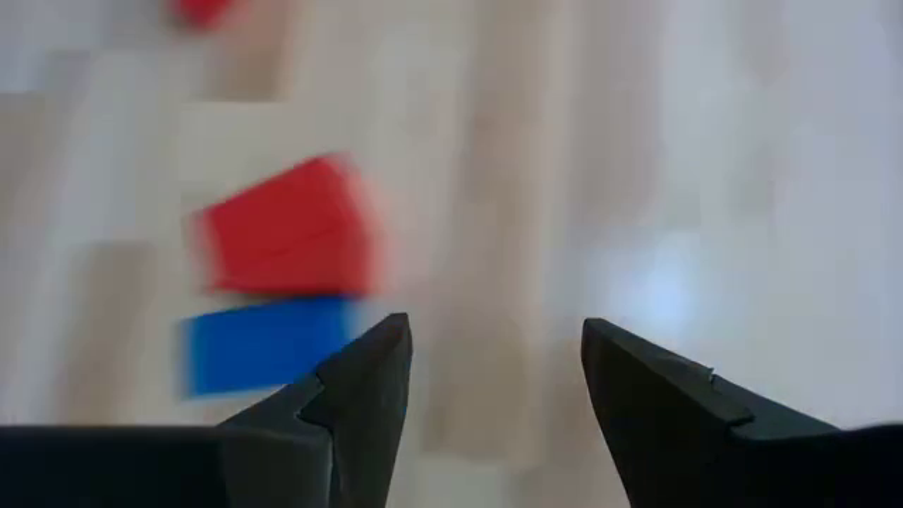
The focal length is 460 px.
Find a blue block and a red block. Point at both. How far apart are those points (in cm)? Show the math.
Blue block: at (258, 345), depth ~ 18.4 cm
Red block: at (289, 239), depth ~ 17.7 cm
Gap across the image ~ 4.5 cm
Depth gap = 18.4 - 17.7 = 0.7 cm
Straight-line distance = sqrt(gap across the image**2 + depth gap**2) = sqrt(4.5**2 + 0.7**2) = 4.6 cm
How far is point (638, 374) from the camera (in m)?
0.080
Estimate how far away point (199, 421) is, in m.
0.203
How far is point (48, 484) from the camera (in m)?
0.036
